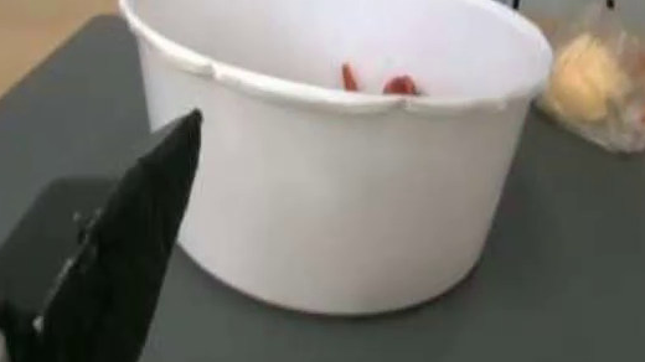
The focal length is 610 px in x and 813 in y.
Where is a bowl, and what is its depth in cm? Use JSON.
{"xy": [333, 123], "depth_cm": 24.7}
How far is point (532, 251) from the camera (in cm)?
36.6
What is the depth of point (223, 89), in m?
0.247
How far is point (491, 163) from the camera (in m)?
0.291
